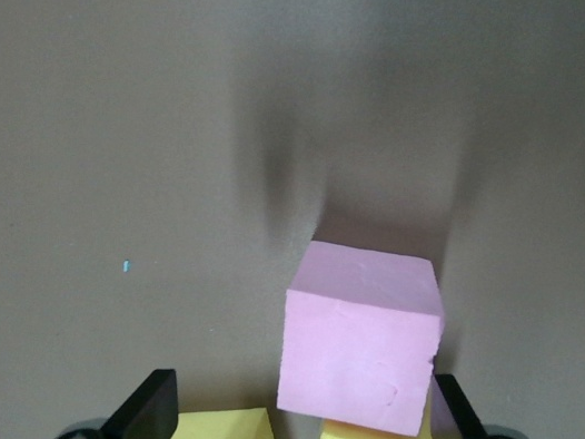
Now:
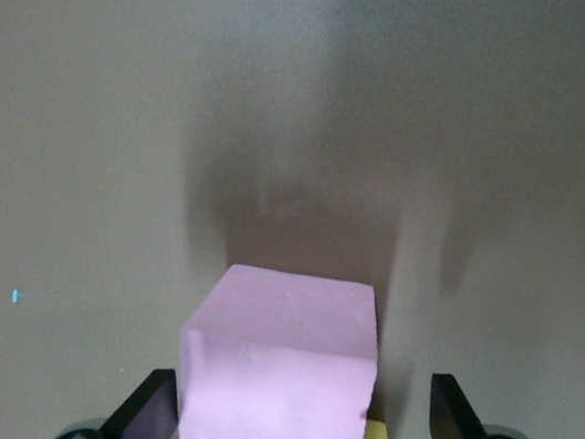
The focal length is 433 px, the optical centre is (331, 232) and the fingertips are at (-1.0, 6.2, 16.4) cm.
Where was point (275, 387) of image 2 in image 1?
[360, 338]
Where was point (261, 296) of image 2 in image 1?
[342, 267]
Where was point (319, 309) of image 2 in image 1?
[391, 277]
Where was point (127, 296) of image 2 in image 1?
[218, 268]
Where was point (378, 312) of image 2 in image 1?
[438, 281]
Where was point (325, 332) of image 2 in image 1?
[399, 295]
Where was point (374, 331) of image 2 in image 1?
[437, 294]
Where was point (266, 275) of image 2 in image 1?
[342, 250]
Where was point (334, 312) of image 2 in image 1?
[403, 280]
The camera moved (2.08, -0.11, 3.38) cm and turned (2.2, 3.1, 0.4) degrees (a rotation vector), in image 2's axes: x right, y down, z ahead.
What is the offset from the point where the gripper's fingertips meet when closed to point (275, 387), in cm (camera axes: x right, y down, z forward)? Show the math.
Match in image 1: (360, 338)
Lens distortion: small
With the camera's turn undone = (360, 338) rotated by (-2.2, -3.1, -0.4) degrees = (338, 355)
Disparity in x = 338 - 275 = 63 px
Pixels from centre = 338 - 331 = 7 px
Depth = (focal length · move right - pixels from centre · move ahead) / disparity = (433 · 2.08 - 7 · 3.38) / 63 = (900.64 - 23.66) / 63 = 876.98 / 63 = 13.9 cm
Right of the camera = (x - centre x) · depth / focal length = (275 - 331) · 13.9 / 433 = -1.8 cm
Down from the camera = (y - centre y) · depth / focal length = (387 - 232) · 13.9 / 433 = 5.0 cm
From the fingertips = (right, down, depth) - fingertips = (-1.8, 5.0, 13.9) - (-1.0, 6.2, 16.4) = (-0.8, -1.2, -2.5) cm
If I closed now, would that point be between the fingertips? maybe
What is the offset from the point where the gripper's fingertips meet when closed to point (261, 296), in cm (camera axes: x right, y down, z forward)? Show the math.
Match in image 1: (342, 267)
Lens distortion: small
With the camera's turn undone = (342, 267) rotated by (-2.2, -3.1, -0.4) degrees = (319, 284)
Disparity in x = 319 - 261 = 58 px
Pixels from centre = 319 - 331 = -12 px
Depth = (focal length · move right - pixels from centre · move ahead) / disparity = (433 · 2.08 - (-12) · 3.38) / 58 = (900.64 - (-40.56)) / 58 = 941.2 / 58 = 16.2 cm
Right of the camera = (x - centre x) · depth / focal length = (261 - 331) · 16.2 / 433 = -2.6 cm
Down from the camera = (y - centre y) · depth / focal length = (296 - 232) · 16.2 / 433 = 2.4 cm
From the fingertips = (right, down, depth) - fingertips = (-2.6, 2.4, 16.2) - (-1.0, 6.2, 16.4) = (-1.6, -3.8, -0.2) cm
If I closed now, would that point be between the fingertips? no
